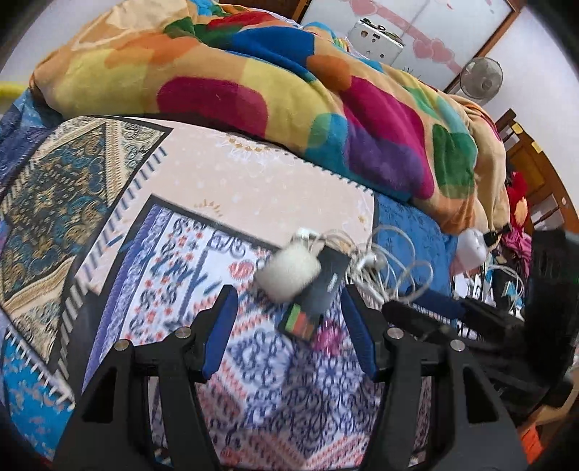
For a 7.4 cm opening, is the white bandage roll narrow enough?
[A] No
[B] Yes
Answer: [B] Yes
Give an estimate of the distance between the white bandage roll at (292, 269) and the bright blanket at (236, 67).
[A] 106.9 cm
[B] 11.5 cm
[C] 24.1 cm
[D] 50.8 cm
Answer: [C] 24.1 cm
Say the depth of the white bandage roll.
[A] 3.1 cm
[B] 12.7 cm
[C] 6.3 cm
Answer: [B] 12.7 cm
How far from the camera would you say the bright blanket at (236, 67) is?
[A] 20.6 cm
[B] 75.5 cm
[C] 48.9 cm
[D] 31.7 cm
Answer: [A] 20.6 cm
